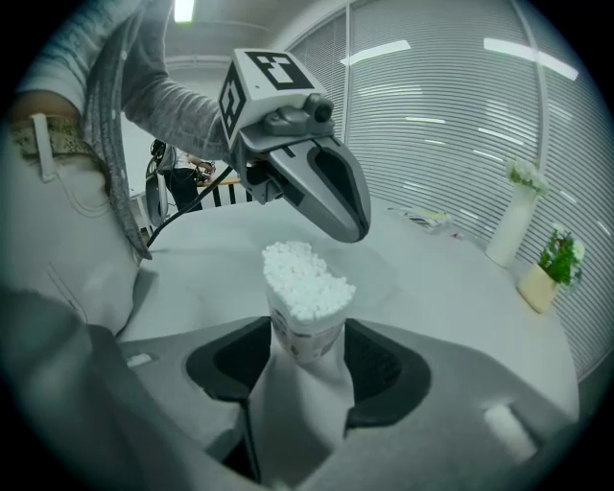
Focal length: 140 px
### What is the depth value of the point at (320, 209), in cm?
roughly 11.4 cm

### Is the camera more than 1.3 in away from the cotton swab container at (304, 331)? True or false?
true

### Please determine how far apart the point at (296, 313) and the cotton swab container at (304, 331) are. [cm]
roughly 1.2 cm

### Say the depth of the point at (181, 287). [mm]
roughly 161 mm

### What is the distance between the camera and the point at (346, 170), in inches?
roughly 5.4 in

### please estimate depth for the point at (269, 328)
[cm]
roughly 10.2 cm

